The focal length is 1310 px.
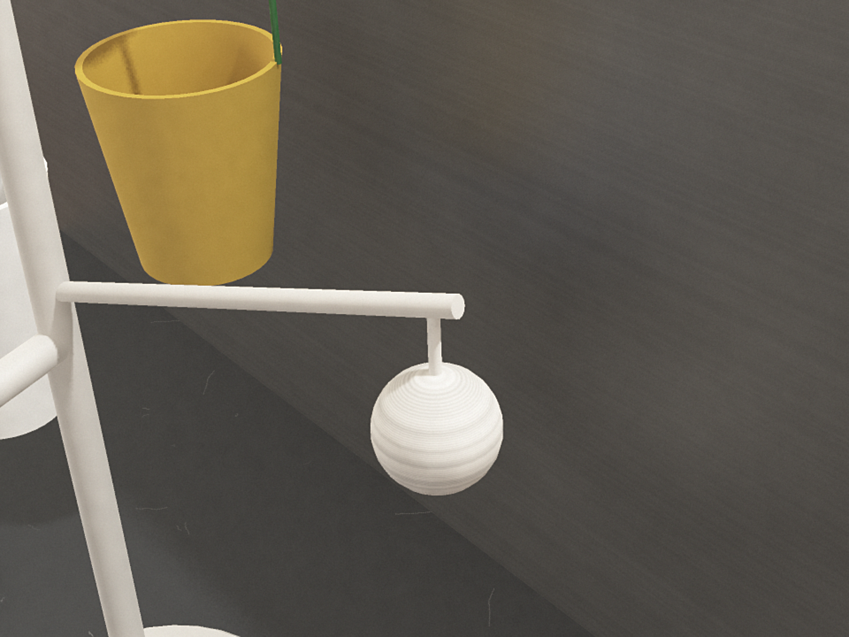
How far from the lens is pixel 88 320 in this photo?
90.0 cm

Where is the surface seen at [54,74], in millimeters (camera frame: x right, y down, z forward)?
(-255, -168, 901)

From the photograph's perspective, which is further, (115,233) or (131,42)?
(115,233)

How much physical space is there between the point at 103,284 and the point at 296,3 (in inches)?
9.67

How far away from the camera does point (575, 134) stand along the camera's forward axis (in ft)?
1.697

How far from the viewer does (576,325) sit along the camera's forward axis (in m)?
0.563

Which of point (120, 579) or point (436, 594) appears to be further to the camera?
point (436, 594)

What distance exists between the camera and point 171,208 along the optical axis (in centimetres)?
55.0

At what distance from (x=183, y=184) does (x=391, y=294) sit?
196 mm

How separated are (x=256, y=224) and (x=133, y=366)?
1.020 feet

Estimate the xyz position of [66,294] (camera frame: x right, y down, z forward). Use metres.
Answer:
(-0.122, -0.008, 0.447)

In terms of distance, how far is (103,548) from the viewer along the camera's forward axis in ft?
1.686

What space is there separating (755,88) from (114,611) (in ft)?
1.058

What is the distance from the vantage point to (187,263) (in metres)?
0.569

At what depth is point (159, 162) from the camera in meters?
0.535

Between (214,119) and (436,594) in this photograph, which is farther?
(436,594)

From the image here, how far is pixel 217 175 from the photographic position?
0.543 m
